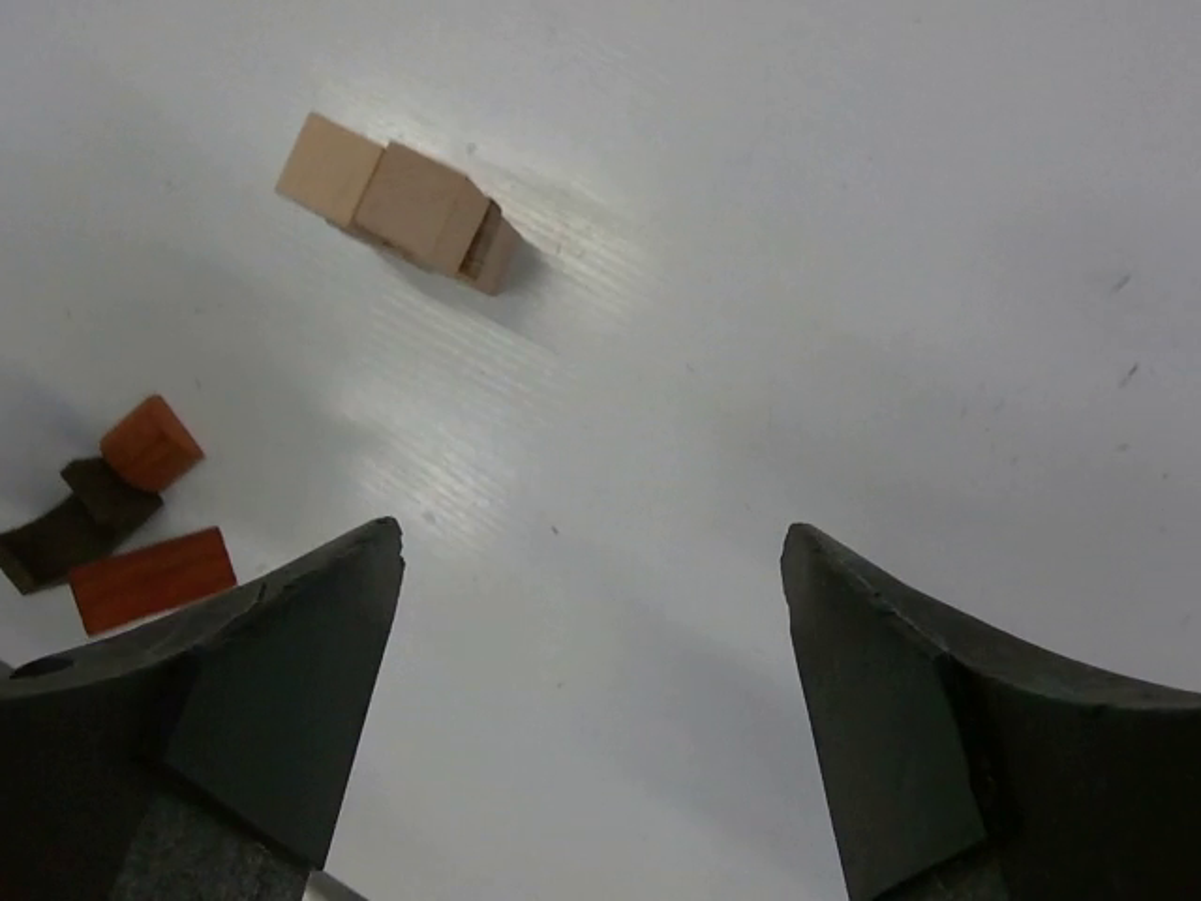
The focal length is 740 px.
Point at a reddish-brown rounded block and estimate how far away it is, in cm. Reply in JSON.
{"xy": [147, 449], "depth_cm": 32.1}
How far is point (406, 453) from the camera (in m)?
0.325
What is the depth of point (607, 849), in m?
0.325
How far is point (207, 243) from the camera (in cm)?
33.0
